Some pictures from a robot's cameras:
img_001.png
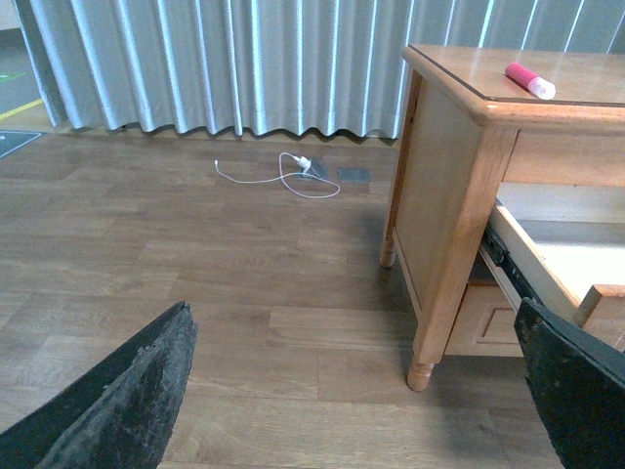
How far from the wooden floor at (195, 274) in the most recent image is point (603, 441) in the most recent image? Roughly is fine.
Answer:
943 mm.
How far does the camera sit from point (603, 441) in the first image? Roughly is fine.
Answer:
71 mm.
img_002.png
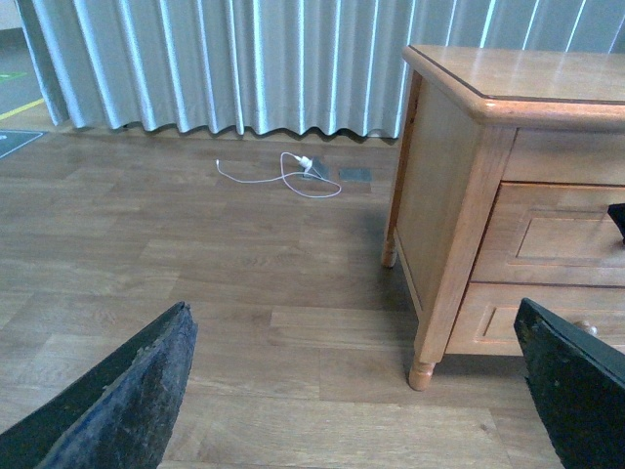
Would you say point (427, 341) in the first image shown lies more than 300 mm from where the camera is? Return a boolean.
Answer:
True
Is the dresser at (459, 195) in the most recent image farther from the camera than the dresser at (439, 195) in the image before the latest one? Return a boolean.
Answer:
False
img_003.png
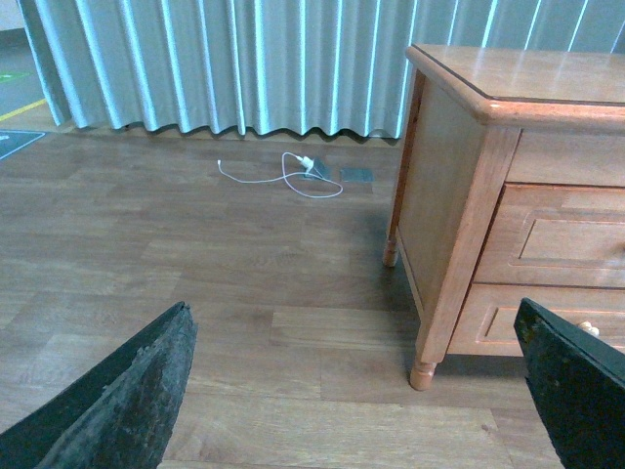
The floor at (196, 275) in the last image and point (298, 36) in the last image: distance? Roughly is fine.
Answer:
1045 mm.
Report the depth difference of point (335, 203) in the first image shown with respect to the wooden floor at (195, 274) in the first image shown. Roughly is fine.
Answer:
322 mm.
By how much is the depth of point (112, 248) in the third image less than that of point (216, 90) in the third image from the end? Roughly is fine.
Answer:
584 mm.
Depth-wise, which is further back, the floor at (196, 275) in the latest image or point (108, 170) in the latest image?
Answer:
Point (108, 170) in the latest image.
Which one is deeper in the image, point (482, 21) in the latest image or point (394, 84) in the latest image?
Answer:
Point (394, 84) in the latest image.
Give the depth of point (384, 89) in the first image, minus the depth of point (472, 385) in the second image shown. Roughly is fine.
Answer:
926 mm.
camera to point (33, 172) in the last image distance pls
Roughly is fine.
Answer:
1381 mm.
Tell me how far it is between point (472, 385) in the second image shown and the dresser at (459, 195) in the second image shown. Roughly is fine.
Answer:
410 mm.
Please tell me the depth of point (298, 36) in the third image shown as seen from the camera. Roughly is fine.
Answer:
1487 mm.
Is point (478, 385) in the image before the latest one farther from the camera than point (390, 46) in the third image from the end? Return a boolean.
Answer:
False
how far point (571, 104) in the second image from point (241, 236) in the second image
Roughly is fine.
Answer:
845 mm.
